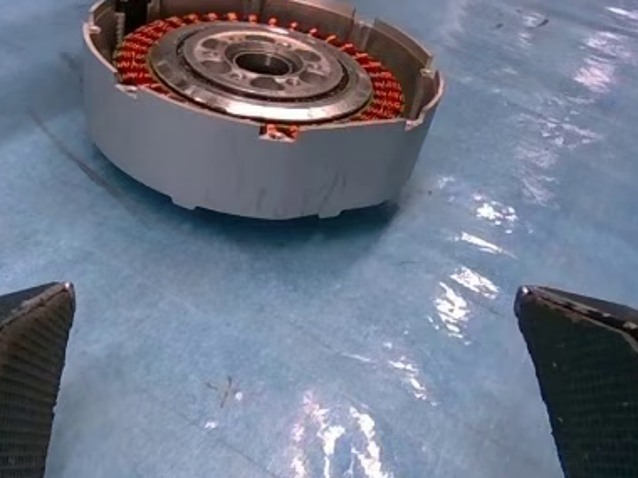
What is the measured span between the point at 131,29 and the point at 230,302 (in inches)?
3.56

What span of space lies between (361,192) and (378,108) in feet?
0.090

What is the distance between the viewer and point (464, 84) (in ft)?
0.869

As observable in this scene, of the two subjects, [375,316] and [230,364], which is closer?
[230,364]

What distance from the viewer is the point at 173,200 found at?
14.8 centimetres

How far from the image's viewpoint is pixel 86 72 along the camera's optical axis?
5.91 inches

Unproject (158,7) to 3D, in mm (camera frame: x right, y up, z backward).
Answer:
(-46, 67, -188)

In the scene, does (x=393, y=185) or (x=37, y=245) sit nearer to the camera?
(x=37, y=245)

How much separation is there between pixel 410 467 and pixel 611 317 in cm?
4.8

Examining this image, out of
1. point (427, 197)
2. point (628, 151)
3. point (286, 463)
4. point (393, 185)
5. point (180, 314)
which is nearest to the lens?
point (286, 463)

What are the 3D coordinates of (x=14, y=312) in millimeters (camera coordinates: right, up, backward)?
(-39, -9, -80)

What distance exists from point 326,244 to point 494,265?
44 mm

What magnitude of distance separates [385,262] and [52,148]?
0.090 meters

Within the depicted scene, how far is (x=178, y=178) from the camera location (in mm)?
144

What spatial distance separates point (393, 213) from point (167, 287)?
70 mm

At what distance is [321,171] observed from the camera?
0.146 meters

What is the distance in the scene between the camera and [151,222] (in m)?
0.153

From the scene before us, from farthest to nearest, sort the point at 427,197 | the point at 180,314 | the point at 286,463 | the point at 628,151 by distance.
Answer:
the point at 628,151, the point at 427,197, the point at 180,314, the point at 286,463

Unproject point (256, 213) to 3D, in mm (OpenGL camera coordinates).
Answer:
(-14, 6, -147)

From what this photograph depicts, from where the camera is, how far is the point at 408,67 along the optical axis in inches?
7.54

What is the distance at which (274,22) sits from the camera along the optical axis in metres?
0.202

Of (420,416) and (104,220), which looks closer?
(420,416)

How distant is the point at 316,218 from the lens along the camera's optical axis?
0.171 m
